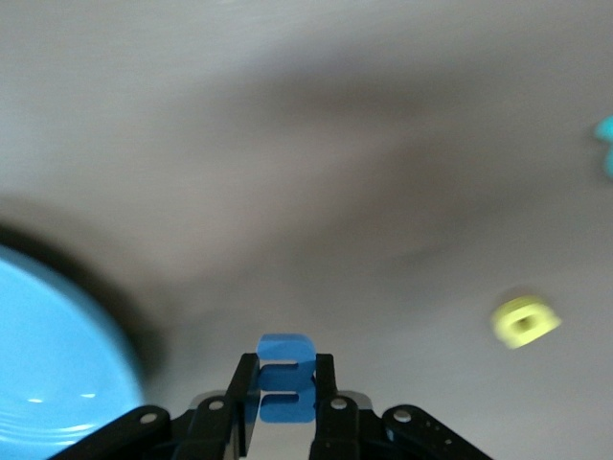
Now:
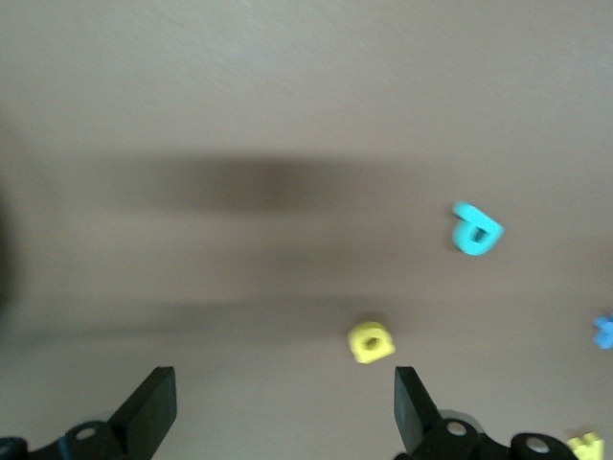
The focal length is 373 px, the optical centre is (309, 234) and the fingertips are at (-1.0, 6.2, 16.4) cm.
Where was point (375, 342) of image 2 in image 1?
[528, 321]
